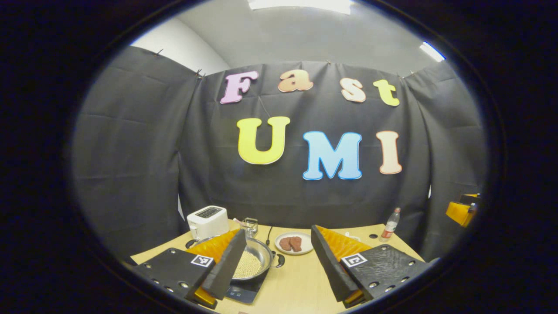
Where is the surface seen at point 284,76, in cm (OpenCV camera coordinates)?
(4.5, -72.1, 87.1)

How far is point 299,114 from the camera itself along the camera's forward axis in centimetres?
85.3

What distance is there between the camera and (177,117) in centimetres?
89.8

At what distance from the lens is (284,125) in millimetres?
855

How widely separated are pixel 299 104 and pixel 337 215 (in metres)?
0.874

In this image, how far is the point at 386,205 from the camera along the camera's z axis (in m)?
0.744

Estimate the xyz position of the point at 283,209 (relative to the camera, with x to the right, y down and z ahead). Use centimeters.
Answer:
(3.3, 35.7, 85.0)

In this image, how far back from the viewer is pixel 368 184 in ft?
2.557

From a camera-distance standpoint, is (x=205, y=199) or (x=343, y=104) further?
(x=205, y=199)

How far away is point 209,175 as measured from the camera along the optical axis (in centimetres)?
92.5

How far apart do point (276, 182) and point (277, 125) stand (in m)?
0.407

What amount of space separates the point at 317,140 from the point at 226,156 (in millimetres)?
616

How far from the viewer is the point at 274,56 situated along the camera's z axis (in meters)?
1.637

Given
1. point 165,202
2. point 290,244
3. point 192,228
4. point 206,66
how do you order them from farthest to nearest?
point 206,66 > point 165,202 > point 290,244 > point 192,228

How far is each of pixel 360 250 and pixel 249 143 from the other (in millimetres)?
873

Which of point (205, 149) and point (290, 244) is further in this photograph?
point (205, 149)

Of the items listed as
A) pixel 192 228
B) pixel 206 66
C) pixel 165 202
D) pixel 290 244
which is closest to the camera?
pixel 192 228

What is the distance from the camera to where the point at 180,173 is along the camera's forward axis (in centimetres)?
96.3

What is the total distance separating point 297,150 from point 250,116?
416mm

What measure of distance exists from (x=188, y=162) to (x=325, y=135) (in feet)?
3.454

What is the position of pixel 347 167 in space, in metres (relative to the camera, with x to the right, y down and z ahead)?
(0.434, 0.042, 0.804)

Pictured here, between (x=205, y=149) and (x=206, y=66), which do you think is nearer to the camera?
(x=205, y=149)

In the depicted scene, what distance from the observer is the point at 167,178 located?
81.9cm
